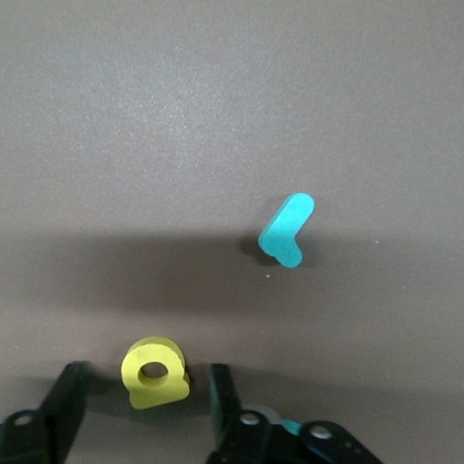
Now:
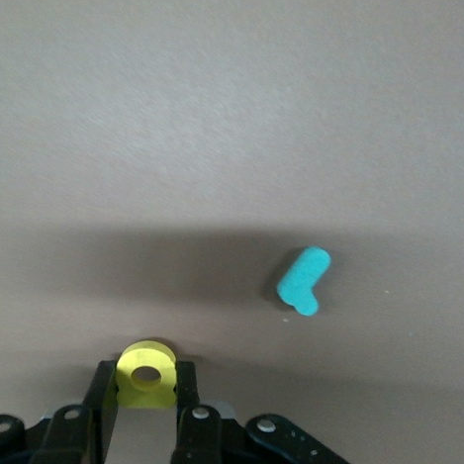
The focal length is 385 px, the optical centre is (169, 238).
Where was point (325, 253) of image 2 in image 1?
[309, 198]
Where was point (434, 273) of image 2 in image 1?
[423, 218]
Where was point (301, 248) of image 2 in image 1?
[284, 196]
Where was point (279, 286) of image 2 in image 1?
[261, 237]
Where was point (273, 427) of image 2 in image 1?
on the gripper
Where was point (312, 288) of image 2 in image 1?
[295, 237]
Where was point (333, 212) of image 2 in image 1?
[315, 155]
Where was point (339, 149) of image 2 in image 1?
[319, 88]
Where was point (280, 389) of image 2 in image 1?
[265, 350]
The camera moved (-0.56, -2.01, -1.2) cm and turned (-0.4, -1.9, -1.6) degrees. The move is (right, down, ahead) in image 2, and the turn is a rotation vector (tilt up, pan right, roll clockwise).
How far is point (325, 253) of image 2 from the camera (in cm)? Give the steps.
Match in image 1: (309, 198)
Lens distortion: small
Corrected for the turn = (309, 198) rotated by (0.4, 1.9, 1.6) degrees = (325, 199)
Parallax in y = 199 - 253 = -54 px
Pixels from centre = 199 - 238 = -39 px
Depth = (focal length * move down - pixels from centre * move ahead) / parallax = (385 * (-2.01) - (-39) * (-1.2)) / (-54) = (-773.85 - 46.8) / (-54) = -820.65 / (-54) = 15.2 cm
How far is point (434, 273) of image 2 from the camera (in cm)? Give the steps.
Match in image 1: (423, 218)
Lens distortion: small
Corrected for the turn = (423, 218) rotated by (0.4, 1.9, 1.6) degrees = (442, 222)
Parallax in y = 222 - 273 = -51 px
Pixels from centre = 222 - 238 = -16 px
Depth = (focal length * move down - pixels from centre * move ahead) / parallax = (385 * (-2.01) - (-16) * (-1.2)) / (-51) = (-773.85 - 19.2) / (-51) = -793.05 / (-51) = 15.5 cm
